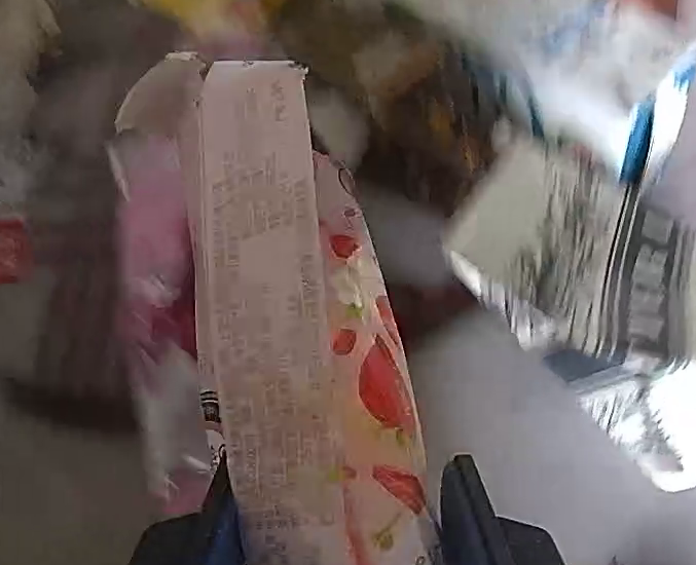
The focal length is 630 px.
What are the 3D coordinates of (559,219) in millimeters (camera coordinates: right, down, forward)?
(42, -13, 121)

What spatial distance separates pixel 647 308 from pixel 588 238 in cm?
2.1

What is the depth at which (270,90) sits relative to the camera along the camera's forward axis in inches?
4.74

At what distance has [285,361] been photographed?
0.107m

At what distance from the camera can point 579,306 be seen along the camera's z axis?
0.113 meters

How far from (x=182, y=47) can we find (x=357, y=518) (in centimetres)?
23.3

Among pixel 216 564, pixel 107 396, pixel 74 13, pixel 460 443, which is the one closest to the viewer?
pixel 216 564

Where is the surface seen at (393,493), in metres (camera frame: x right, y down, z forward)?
(0.008, 0.037, 0.107)

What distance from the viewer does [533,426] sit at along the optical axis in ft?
0.541

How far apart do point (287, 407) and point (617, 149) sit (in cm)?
9.6

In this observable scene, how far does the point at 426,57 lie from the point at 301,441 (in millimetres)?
110

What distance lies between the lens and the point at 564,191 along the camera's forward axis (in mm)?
136

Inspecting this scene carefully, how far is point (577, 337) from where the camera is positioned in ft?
0.360

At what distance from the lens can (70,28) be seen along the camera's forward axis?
31.0 cm

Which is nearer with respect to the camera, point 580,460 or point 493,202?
point 493,202

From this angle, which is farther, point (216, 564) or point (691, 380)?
point (691, 380)

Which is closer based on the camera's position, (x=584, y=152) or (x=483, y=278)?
(x=483, y=278)

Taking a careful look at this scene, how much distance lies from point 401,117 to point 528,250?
2.80 inches

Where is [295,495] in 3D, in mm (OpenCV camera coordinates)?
(-9, 35, 101)

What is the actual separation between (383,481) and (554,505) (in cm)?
7.3

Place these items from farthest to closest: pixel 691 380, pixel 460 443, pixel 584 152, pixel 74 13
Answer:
pixel 74 13 > pixel 460 443 > pixel 584 152 > pixel 691 380

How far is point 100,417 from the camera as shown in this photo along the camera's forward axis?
211 millimetres

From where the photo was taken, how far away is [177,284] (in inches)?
6.36
